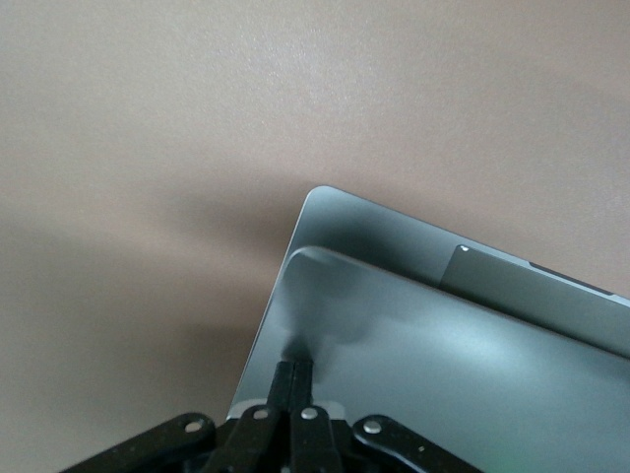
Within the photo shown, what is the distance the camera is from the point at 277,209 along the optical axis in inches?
8.05

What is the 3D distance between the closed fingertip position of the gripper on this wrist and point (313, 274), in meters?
0.053

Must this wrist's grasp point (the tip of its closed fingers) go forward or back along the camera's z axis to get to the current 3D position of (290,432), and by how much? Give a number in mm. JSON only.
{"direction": "back", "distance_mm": 55}

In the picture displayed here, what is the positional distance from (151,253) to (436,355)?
164 millimetres

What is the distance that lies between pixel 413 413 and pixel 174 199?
0.583 ft

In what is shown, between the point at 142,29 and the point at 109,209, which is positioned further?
the point at 109,209

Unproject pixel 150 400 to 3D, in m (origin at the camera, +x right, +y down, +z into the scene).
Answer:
(-0.103, 0.098, 0.232)

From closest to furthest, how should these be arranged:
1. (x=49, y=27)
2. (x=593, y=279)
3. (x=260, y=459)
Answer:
(x=260, y=459) → (x=49, y=27) → (x=593, y=279)

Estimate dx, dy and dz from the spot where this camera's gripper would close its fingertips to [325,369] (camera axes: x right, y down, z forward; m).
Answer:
(0.014, 0.007, 0.043)

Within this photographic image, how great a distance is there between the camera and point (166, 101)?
0.191 meters

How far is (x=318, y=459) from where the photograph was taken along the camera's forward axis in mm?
89

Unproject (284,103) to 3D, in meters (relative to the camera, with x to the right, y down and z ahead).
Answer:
(-0.017, -0.069, 0.192)

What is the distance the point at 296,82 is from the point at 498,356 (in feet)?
0.579

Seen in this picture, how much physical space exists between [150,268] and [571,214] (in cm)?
23.4

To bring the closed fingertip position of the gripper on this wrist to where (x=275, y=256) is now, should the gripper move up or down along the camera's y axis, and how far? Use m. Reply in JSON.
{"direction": "up", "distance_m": 0.054}

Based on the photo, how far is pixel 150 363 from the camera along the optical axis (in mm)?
226

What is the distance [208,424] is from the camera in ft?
0.363

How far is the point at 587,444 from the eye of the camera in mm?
223

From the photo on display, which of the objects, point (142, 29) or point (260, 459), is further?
point (142, 29)

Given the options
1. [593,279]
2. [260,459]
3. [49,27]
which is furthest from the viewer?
[593,279]

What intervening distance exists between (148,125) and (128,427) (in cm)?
18.3

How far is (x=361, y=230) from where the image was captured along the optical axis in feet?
0.659

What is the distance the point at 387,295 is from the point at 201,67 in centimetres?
14.6

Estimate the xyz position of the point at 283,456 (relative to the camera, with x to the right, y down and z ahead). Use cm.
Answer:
(-1.2, 7.2, 12.7)

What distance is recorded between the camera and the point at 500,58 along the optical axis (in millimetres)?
187

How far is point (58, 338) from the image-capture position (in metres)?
0.222

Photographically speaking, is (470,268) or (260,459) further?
(470,268)
